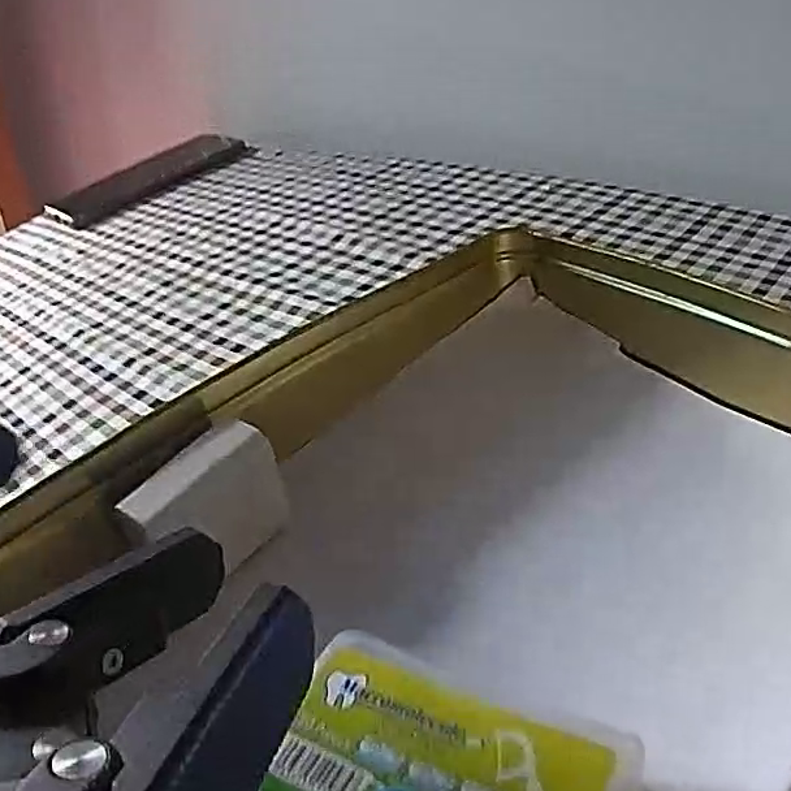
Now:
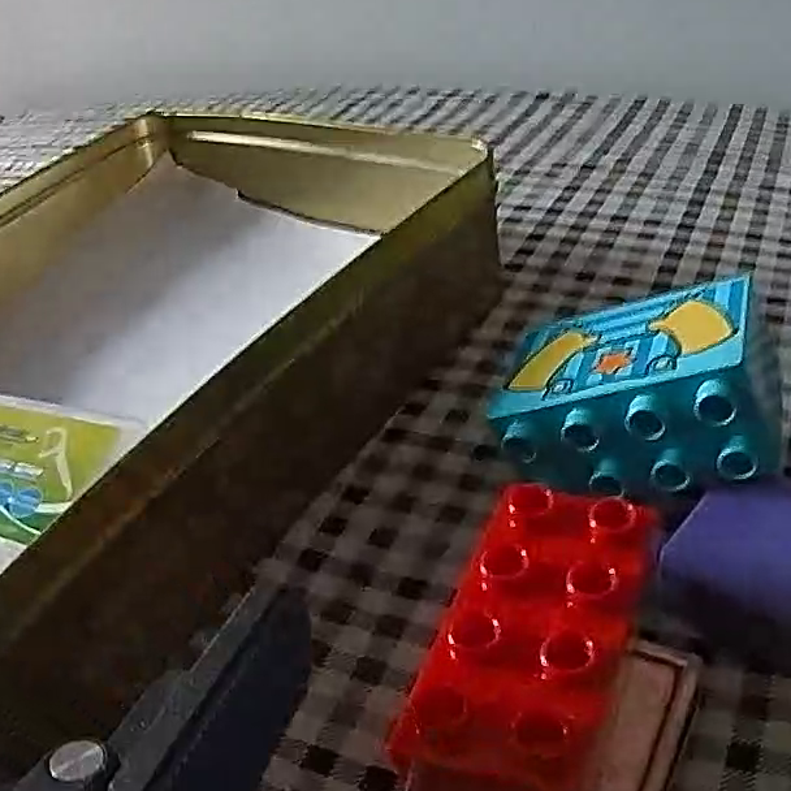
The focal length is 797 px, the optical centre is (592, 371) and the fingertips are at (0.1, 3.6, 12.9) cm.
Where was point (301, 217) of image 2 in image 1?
[704, 395]
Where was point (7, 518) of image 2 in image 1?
out of view
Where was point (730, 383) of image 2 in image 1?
out of view
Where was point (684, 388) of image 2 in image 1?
out of view
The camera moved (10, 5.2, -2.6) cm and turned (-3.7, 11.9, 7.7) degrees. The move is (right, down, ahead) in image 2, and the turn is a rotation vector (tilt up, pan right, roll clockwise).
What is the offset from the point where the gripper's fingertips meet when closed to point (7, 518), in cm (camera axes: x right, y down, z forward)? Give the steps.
Match in image 1: out of view, so can't triangulate
Depth by eye ≈ 14.7 cm
Right of the camera ≈ -13.7 cm
Down from the camera ≈ 3.4 cm
Offset = (right, down, depth) − fingertips = (-13.7, 3.4, 14.7) − (0.1, 3.6, 12.9) = (-13.8, -0.2, 1.8) cm
Is that point where the fingertips would close? no
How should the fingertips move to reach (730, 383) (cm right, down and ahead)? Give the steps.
Match in image 1: out of view, so can't triangulate
Depth by eye ≈ 16.3 cm
Right of the camera = (x − centre x) × depth / focal length = (730 − 592) × 16.3 / 797 = 2.8 cm
Down from the camera = (y − centre y) × depth / focal length = (383 − 371) × 16.3 / 797 = 0.2 cm
Offset = (right, down, depth) − fingertips = (2.8, 0.2, 16.3) − (0.1, 3.6, 12.9) = (2.7, -3.4, 3.4) cm
Is that point where the fingertips would close? no
